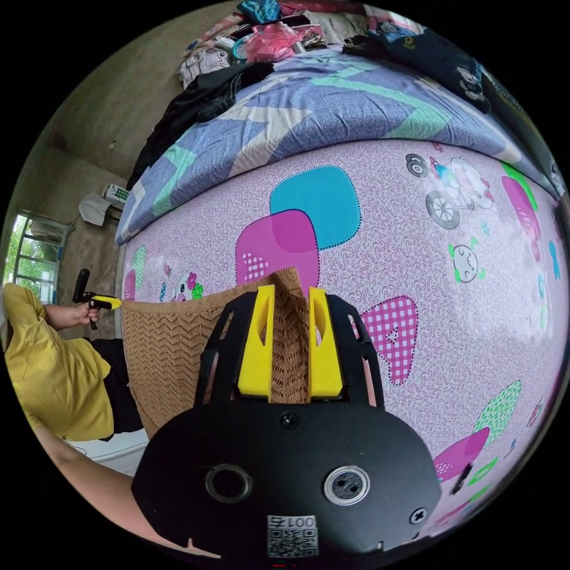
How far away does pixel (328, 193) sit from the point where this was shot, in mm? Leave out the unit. 216
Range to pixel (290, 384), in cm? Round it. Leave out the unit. 21
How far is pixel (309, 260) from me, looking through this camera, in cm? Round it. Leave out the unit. 22
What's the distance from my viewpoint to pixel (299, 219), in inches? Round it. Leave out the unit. 9
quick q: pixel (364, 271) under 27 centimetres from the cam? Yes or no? yes
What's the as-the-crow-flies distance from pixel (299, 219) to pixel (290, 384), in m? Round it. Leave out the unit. 0.23
